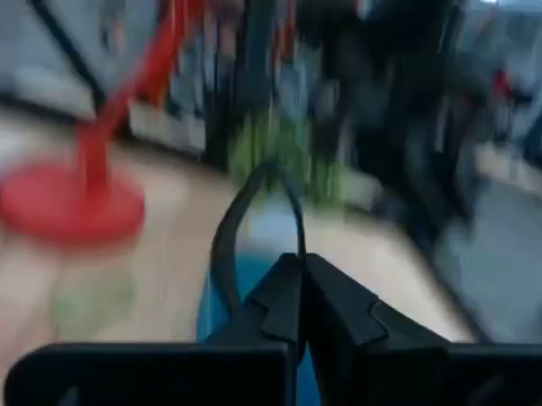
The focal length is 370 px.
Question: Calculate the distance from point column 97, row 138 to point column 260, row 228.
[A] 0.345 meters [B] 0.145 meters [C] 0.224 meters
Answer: [C] 0.224 meters

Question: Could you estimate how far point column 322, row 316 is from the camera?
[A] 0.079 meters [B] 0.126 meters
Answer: [A] 0.079 meters

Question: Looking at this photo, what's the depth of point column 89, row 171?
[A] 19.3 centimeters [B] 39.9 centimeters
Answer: [B] 39.9 centimeters

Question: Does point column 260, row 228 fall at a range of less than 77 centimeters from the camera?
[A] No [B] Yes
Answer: [B] Yes

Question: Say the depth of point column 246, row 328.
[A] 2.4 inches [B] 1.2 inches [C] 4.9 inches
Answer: [A] 2.4 inches

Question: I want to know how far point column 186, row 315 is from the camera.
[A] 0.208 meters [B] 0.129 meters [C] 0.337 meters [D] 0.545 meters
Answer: [C] 0.337 meters

